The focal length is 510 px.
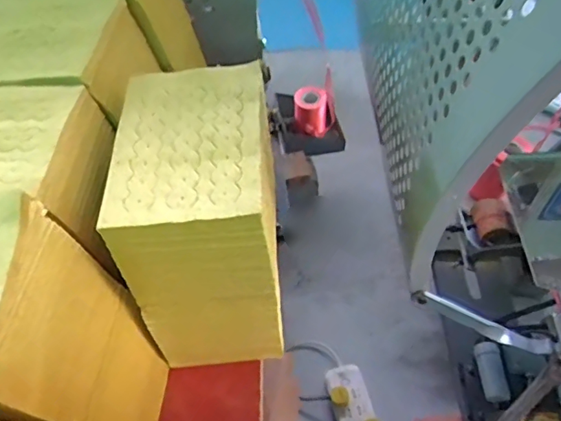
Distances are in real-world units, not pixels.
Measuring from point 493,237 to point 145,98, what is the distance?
0.785 metres

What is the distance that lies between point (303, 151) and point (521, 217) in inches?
29.87

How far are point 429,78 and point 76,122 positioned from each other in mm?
299

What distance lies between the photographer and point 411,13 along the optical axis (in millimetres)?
513

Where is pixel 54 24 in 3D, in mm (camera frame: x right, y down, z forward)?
(-204, -167, 457)

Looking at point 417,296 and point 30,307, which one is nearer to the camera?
point 30,307

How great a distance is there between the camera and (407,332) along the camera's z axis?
139.8 centimetres

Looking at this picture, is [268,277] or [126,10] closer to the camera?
[268,277]

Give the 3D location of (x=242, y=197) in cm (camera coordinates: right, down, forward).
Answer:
(-2.6, -0.9, 35.4)

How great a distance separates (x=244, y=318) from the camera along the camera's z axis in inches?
17.88

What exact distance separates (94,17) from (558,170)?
0.784 meters

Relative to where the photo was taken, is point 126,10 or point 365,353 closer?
point 126,10

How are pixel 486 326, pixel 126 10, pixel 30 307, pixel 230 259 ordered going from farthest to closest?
pixel 486 326 → pixel 126 10 → pixel 230 259 → pixel 30 307

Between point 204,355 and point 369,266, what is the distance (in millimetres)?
1175

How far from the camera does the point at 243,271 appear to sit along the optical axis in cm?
40.1

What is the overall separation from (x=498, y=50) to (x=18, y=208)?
1.115 feet

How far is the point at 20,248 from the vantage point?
12.81 inches

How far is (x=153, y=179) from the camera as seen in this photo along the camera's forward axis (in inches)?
14.72

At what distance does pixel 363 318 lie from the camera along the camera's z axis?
4.711ft

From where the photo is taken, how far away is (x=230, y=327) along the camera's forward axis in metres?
0.464

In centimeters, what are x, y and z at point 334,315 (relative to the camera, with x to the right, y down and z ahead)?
(15.5, 29.9, 143.8)

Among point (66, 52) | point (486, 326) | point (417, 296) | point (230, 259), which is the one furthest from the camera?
point (486, 326)

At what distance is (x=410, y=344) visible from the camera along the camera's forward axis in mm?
1386
